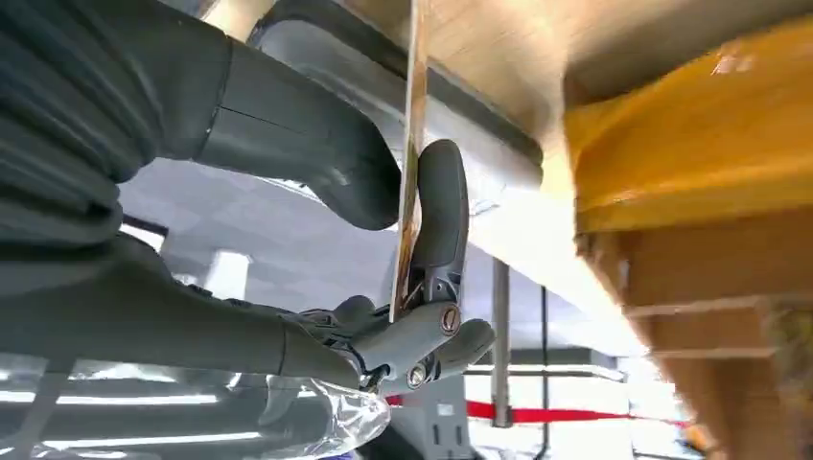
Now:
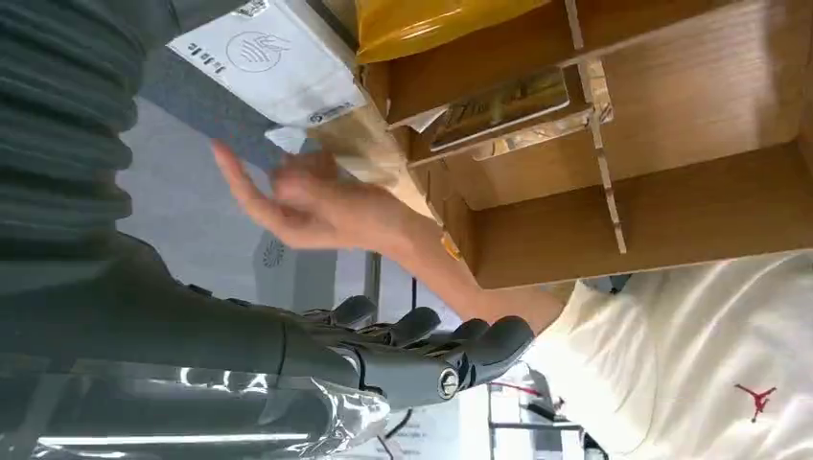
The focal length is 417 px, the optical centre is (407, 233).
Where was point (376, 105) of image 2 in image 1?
[610, 284]
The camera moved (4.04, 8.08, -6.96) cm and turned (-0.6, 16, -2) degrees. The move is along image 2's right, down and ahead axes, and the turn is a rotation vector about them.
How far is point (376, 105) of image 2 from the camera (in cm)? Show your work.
In image 1: (610, 284)
Lens distortion: small
Without the rotation = (610, 284) rotated by (0.6, -16, 2) degrees = (478, 280)
Parallax in y = 280 - 105 = 175 px
Pixels from centre = 280 - 233 = 47 px
Depth = (focal length · move down - pixels from centre · move ahead) / parallax = (417 · 8.08 - 47 · (-6.96)) / 175 = (3369.36 - (-327.12)) / 175 = 3696.48 / 175 = 21.1 cm
